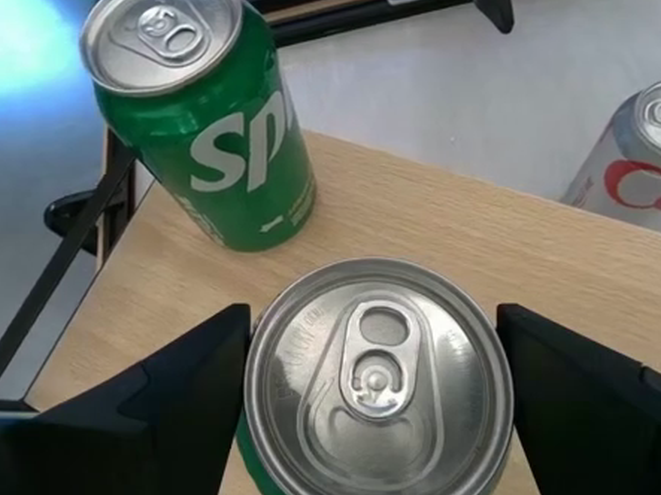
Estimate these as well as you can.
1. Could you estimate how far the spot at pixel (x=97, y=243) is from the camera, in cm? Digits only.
42.6
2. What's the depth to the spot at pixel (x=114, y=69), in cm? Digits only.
14.0
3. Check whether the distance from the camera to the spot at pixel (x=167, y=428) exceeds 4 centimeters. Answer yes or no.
Yes
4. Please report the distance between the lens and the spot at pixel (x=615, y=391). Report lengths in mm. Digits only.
66
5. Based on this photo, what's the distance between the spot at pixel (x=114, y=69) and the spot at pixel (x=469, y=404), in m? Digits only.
0.132
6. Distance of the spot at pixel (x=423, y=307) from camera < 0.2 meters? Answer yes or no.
Yes
